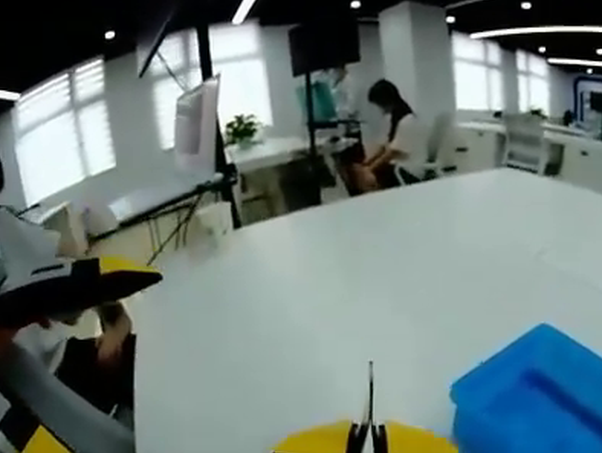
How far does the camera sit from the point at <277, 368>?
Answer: Approx. 0.3 metres.
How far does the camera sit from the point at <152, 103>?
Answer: Approx. 3.9 metres.
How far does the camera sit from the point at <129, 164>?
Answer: Approx. 4.0 metres.
